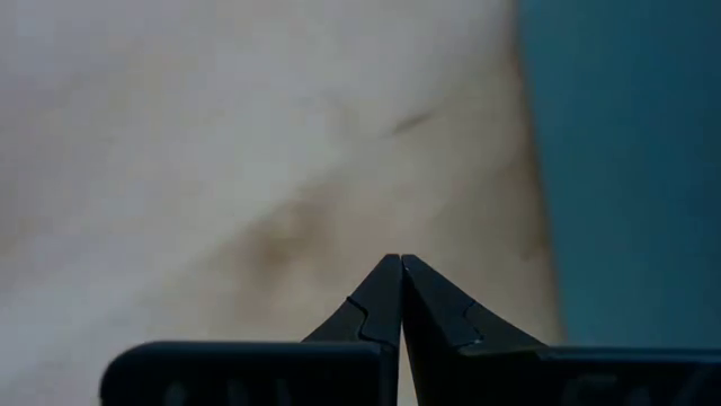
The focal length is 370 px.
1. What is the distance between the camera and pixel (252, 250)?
Its depth is about 177mm.
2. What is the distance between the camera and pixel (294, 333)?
Its depth is about 180mm.
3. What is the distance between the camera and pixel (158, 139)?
Its depth is about 170mm.
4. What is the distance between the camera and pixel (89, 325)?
Its depth is about 165mm.
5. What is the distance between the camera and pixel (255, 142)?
Its depth is about 176mm.
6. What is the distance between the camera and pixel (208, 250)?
Its depth is about 173mm.
